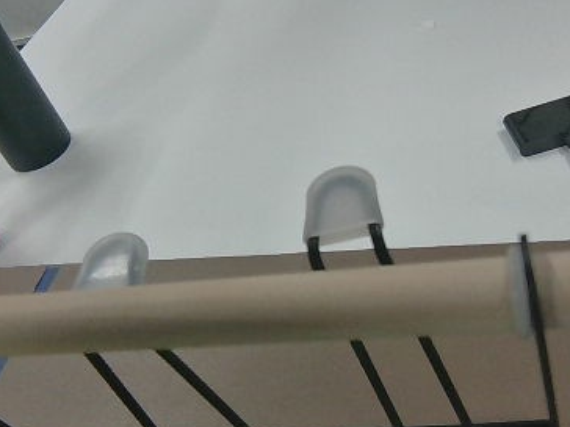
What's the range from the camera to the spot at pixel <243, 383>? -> The camera is 14.1 inches from the spot at pixel <243, 383>.
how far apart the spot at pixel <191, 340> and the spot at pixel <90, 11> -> The distance is about 39.5 inches.
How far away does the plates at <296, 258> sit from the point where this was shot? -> I can't find the plates in this picture.
